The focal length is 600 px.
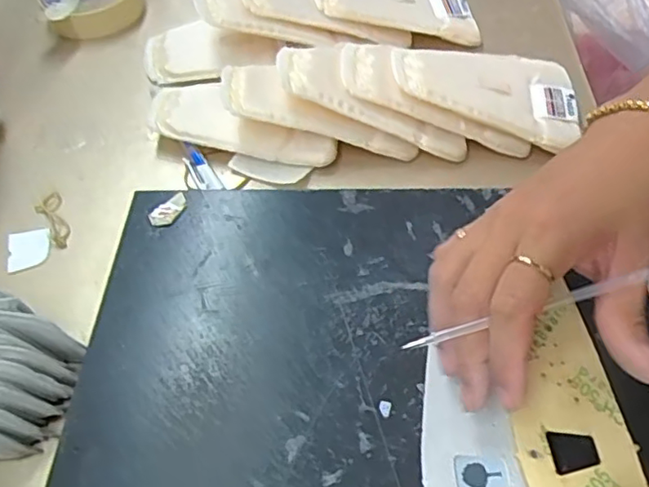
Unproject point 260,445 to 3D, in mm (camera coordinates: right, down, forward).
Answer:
(-30, 96, 289)

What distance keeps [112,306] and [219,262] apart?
62 mm

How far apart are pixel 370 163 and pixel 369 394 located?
0.176m

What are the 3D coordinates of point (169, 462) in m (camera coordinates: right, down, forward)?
(-0.073, 0.103, 0.288)

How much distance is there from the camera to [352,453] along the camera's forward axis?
0.284m

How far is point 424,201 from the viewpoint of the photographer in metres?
0.370

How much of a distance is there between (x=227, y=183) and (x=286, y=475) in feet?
0.702

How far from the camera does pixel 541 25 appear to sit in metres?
0.499

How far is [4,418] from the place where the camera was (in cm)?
30.0

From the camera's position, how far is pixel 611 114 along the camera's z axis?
293 millimetres

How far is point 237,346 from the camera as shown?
0.319m

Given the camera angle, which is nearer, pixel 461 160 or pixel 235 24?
pixel 461 160

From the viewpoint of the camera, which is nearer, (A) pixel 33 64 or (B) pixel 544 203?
(B) pixel 544 203

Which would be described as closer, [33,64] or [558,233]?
[558,233]

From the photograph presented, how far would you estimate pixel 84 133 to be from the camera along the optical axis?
17.90 inches

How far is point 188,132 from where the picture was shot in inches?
16.75

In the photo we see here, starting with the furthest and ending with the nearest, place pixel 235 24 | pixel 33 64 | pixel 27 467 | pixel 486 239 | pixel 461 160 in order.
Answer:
pixel 33 64, pixel 235 24, pixel 461 160, pixel 27 467, pixel 486 239

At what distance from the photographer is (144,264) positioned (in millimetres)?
352

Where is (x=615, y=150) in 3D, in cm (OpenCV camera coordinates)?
(13.1, -4.2, 26.4)

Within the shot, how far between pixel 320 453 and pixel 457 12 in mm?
386

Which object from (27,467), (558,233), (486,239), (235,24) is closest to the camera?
(558,233)

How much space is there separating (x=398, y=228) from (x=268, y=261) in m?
0.080

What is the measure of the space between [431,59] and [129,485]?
1.074 ft
